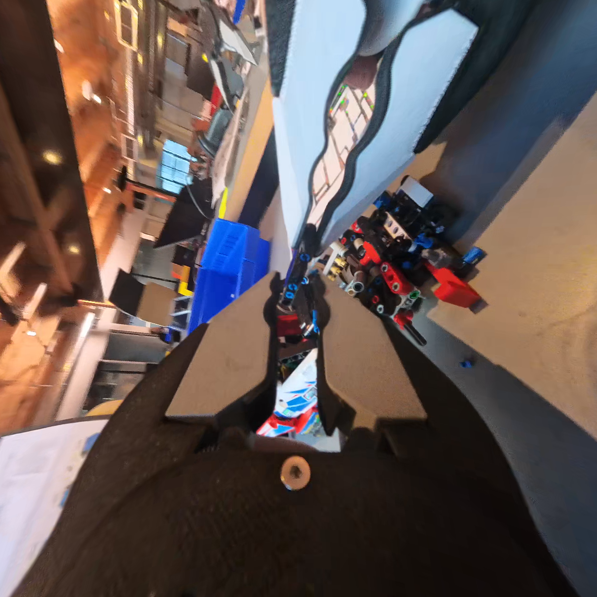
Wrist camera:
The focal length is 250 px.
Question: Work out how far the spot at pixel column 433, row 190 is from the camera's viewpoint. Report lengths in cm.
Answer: Somewhere near 16.3cm.

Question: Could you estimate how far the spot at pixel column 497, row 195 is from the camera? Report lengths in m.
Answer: That's 0.127m.

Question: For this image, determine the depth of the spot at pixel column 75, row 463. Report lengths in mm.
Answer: It's about 426mm away.

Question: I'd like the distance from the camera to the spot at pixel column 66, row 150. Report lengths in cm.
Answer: Estimated at 347.0cm.

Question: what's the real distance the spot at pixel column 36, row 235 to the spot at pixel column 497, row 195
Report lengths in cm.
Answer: It comes to 649.1cm.

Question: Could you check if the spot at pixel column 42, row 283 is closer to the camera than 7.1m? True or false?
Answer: true

